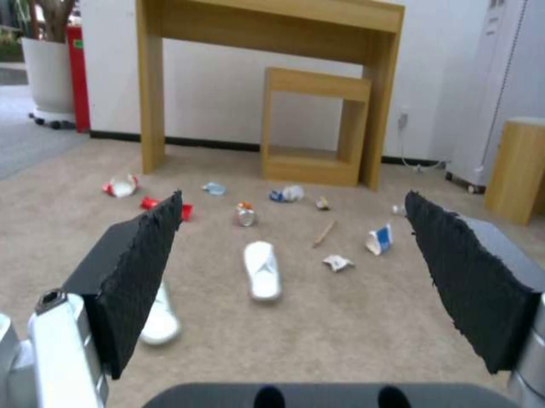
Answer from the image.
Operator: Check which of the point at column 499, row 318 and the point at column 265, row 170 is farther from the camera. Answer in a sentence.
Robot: Of the point at column 499, row 318 and the point at column 265, row 170, the more remote from the camera is the point at column 265, row 170.
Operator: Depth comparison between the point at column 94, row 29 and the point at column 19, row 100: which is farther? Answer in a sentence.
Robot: Between the point at column 19, row 100 and the point at column 94, row 29, the one that lies farther from the camera is the point at column 19, row 100.
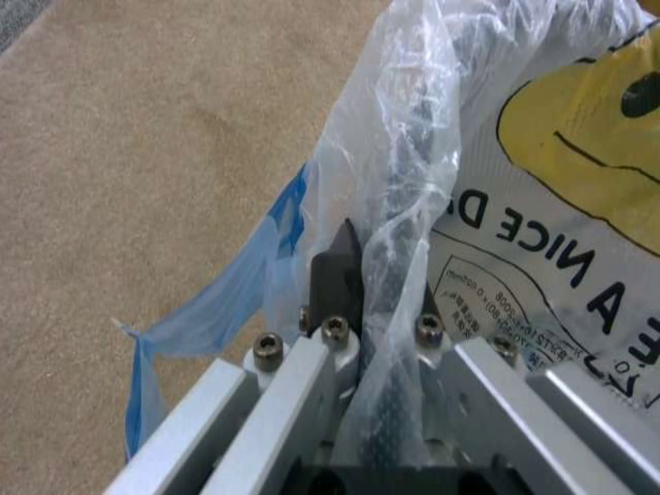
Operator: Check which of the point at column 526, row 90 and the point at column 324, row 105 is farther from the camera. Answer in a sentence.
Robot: Of the point at column 526, row 90 and the point at column 324, row 105, the more remote from the camera is the point at column 324, row 105.
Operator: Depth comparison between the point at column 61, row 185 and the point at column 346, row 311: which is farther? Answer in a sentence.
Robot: Between the point at column 346, row 311 and the point at column 61, row 185, the one that lies farther from the camera is the point at column 61, row 185.
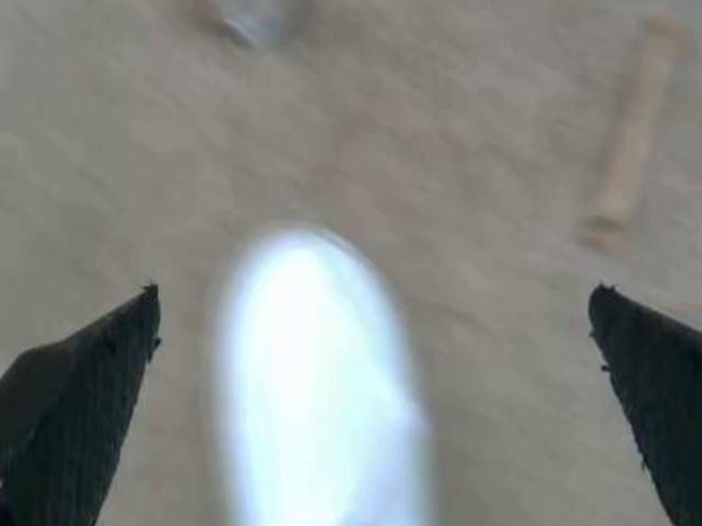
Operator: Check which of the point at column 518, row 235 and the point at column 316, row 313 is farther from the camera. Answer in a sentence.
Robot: Of the point at column 518, row 235 and the point at column 316, row 313, the more remote from the camera is the point at column 518, row 235.
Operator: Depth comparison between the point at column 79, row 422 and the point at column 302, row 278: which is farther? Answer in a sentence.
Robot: Between the point at column 302, row 278 and the point at column 79, row 422, the one that lies farther from the camera is the point at column 302, row 278.
